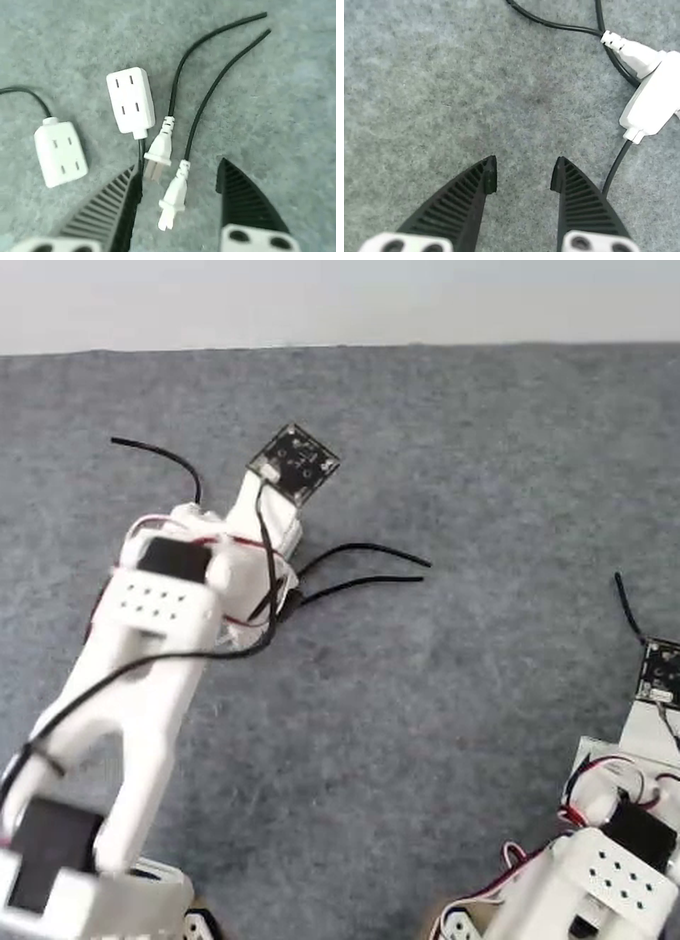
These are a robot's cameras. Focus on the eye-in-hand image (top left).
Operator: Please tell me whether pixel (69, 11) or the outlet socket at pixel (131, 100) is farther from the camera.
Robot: pixel (69, 11)
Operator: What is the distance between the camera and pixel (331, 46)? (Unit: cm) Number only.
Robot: 17
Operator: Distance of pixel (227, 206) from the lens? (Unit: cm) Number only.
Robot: 9
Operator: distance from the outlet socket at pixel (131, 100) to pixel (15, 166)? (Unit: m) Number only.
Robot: 0.13
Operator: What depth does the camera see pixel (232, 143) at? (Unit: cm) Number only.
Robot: 18
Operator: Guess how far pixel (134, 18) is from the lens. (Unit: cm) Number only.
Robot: 20
